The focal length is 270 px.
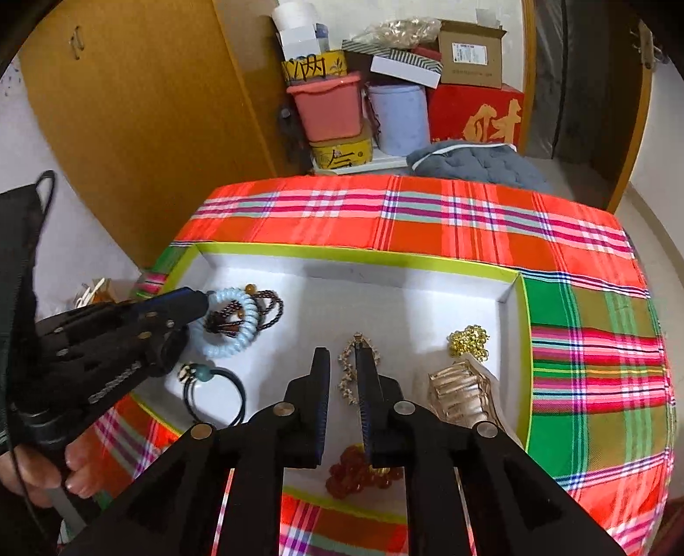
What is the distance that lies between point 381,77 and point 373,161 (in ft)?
0.978

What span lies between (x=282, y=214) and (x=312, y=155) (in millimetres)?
629

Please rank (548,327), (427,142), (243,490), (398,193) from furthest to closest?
(427,142), (398,193), (548,327), (243,490)

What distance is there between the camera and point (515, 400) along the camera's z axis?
115mm

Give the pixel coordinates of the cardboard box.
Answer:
(472, 60)

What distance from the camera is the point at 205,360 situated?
0.602 ft

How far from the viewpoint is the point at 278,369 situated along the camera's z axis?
0.561ft

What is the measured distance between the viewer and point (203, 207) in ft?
1.119

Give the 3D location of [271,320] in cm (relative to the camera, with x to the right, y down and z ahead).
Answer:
(-5.2, 3.1, 19.3)

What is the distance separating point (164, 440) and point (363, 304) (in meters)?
0.190

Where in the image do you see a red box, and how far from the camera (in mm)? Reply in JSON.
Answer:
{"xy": [474, 114], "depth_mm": 757}

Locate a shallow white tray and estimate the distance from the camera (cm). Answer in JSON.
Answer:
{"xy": [513, 302], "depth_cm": 15.1}

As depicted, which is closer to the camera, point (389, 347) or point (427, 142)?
point (389, 347)

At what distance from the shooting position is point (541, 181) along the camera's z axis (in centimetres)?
55.5

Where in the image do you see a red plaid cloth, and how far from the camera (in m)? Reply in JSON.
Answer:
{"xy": [430, 215], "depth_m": 0.240}

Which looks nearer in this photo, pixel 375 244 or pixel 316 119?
pixel 375 244

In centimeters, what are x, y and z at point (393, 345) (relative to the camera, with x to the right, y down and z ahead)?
(3.3, 4.3, 16.9)

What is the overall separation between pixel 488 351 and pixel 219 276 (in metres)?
0.233

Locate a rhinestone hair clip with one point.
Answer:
(350, 381)

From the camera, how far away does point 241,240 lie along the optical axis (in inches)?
10.64

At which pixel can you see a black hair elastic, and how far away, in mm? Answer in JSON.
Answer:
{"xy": [216, 394], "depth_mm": 165}

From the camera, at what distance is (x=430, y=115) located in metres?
0.775

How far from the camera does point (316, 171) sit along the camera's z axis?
32.52 inches
